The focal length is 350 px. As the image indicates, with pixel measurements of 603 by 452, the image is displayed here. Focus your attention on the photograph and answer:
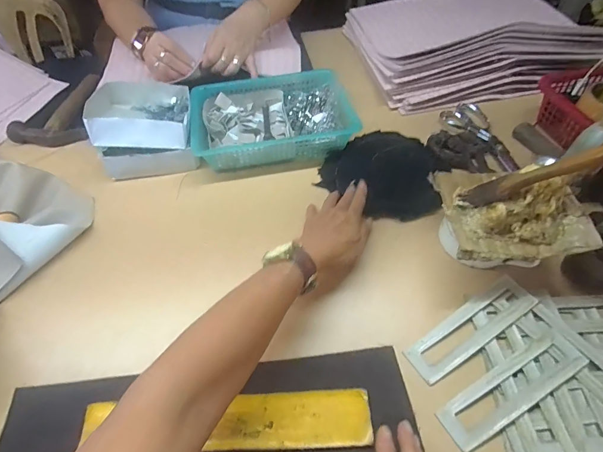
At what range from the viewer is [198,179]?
0.524m

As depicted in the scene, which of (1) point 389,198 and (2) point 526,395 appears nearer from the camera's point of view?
(2) point 526,395

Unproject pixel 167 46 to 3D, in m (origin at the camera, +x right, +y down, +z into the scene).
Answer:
(-0.231, -0.309, 0.586)

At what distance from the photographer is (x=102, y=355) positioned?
1.257ft

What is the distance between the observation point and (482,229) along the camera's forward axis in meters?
0.380

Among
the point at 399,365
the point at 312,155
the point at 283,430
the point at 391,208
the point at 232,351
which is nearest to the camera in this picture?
the point at 232,351

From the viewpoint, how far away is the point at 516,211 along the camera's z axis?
364mm

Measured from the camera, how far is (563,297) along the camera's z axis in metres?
0.407

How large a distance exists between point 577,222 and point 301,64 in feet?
1.610

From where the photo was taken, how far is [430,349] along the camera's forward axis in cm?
36.9

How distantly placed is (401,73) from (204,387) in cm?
55.6

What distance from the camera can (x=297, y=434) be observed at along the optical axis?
12.77 inches

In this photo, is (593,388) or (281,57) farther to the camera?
(281,57)

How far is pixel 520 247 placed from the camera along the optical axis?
37.2 cm

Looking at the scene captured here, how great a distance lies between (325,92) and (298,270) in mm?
351

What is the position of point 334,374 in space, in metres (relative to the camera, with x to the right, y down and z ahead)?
(0.033, 0.154, 0.364)

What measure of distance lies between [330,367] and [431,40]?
0.649 meters

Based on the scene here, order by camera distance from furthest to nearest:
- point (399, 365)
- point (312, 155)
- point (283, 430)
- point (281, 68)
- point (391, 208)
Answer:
point (281, 68) > point (312, 155) > point (391, 208) > point (399, 365) > point (283, 430)

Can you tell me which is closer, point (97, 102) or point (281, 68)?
point (97, 102)

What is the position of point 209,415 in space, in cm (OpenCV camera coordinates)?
(-6.5, 13.3, 24.0)

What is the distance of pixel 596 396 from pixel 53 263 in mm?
609

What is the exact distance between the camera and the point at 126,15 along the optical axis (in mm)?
737

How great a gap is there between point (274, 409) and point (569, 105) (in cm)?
57.5
